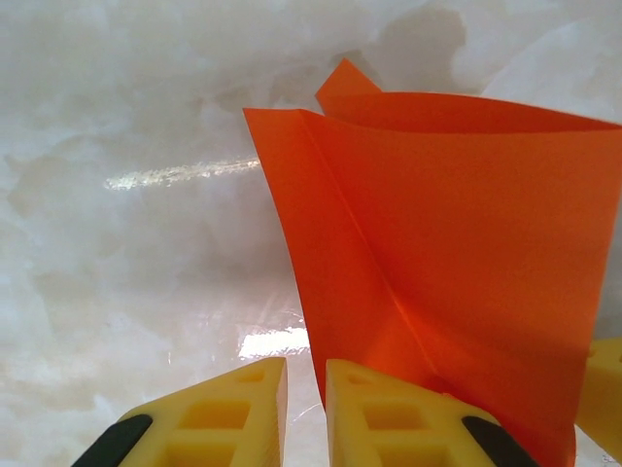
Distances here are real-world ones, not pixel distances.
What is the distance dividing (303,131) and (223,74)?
29mm

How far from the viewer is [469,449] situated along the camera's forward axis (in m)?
0.06

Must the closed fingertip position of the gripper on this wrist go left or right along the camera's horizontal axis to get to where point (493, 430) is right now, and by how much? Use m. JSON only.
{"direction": "right", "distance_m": 0.029}

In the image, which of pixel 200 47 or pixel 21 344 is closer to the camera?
pixel 200 47

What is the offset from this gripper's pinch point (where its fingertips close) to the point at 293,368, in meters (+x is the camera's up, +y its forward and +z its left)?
(-0.013, 0.043, 0.005)

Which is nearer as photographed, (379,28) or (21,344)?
(379,28)

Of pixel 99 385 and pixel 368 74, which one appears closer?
pixel 368 74

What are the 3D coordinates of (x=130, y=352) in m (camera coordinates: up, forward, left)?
(-0.041, 0.135, 0.062)

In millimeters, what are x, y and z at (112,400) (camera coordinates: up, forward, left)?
(-60, 140, 71)

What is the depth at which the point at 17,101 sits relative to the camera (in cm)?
11.4

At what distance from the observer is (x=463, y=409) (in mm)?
66

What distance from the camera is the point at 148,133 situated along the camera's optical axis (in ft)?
0.38

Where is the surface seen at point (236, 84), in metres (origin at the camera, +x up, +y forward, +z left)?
(0.045, 0.113, 0.020)

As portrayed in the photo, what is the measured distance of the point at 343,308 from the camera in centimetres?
12.2

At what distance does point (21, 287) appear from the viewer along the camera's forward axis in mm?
129

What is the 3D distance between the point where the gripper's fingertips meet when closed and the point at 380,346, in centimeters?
3.8

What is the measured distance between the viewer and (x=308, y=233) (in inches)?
4.74

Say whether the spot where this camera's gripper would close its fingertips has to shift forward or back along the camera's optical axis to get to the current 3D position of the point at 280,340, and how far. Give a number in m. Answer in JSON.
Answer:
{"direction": "forward", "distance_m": 0.041}

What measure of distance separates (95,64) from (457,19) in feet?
0.35

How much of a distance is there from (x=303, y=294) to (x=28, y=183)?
94 millimetres

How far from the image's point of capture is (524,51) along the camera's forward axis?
0.11 metres

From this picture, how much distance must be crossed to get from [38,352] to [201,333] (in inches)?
2.34

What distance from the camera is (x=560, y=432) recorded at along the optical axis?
0.10 m

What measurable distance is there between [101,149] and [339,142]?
0.241 feet
